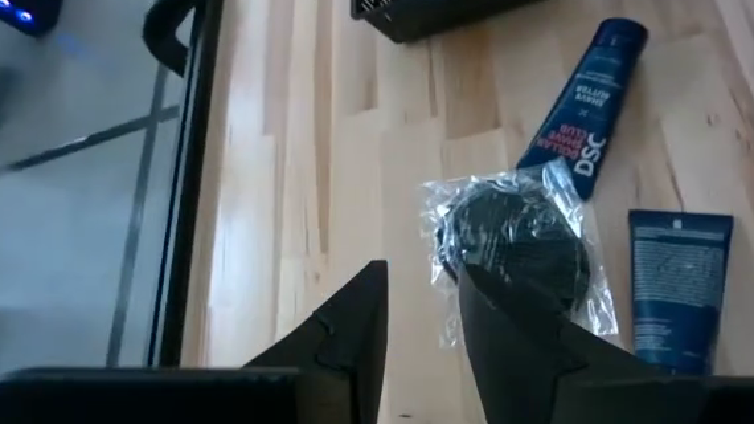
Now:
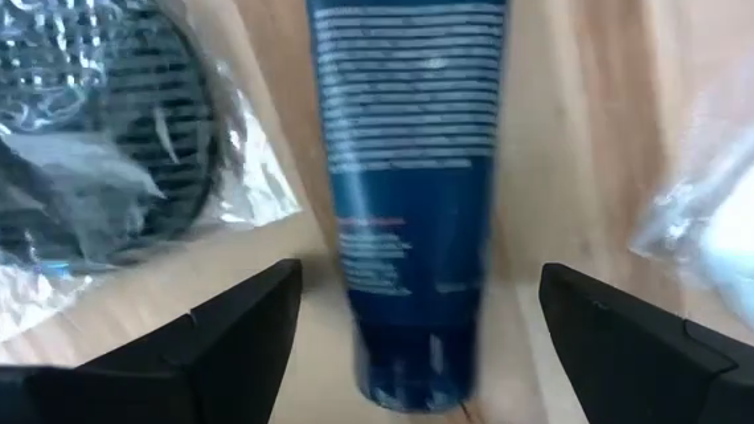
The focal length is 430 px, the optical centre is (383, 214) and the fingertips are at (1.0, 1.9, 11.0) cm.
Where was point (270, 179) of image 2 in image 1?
[609, 312]
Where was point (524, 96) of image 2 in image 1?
[740, 293]
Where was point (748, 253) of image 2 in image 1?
out of view
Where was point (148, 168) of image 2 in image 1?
[556, 293]
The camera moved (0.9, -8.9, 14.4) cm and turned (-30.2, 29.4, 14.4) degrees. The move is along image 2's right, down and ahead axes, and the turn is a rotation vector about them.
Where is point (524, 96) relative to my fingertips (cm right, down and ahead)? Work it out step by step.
Match in image 1: (740, 293)
Lens distortion: small
Without the rotation = (740, 293) rotated by (30.2, -29.4, -14.4) degrees = (454, 11)
Parallax in y = 11 - 96 = -85 px
Pixels from centre = 11 - 214 = -203 px
Depth = (focal length × move down - pixels from centre × move ahead) / parallax = (430 × (-8.9) - (-203) × 14.4) / (-85) = (-3827 - (-2923.2)) / (-85) = -903.8 / (-85) = 10.6 cm
Right of the camera = (x - centre x) × depth / focal length = (524 - 383) × 10.6 / 430 = 3.5 cm
Down from the camera = (y - centre y) × depth / focal length = (96 - 214) × 10.6 / 430 = -2.9 cm
Offset = (right, down, depth) - fingertips = (3.5, -2.9, 10.6) - (1.0, 1.9, 11.0) = (2.5, -4.8, -0.4) cm
Between the fingers? no
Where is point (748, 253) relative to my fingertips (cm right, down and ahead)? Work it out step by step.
Match in image 1: out of view, so can't triangulate
Estimated depth ≈ 9.9 cm
Right of the camera = (x - centre x) × depth / focal length = (748 - 383) × 9.9 / 430 = 8.4 cm
Down from the camera = (y - centre y) × depth / focal length = (253 - 214) × 9.9 / 430 = 0.9 cm
Offset = (right, down, depth) - fingertips = (8.4, 0.9, 9.9) - (1.0, 1.9, 11.0) = (7.4, -1.0, -1.1) cm
Between the fingers? no
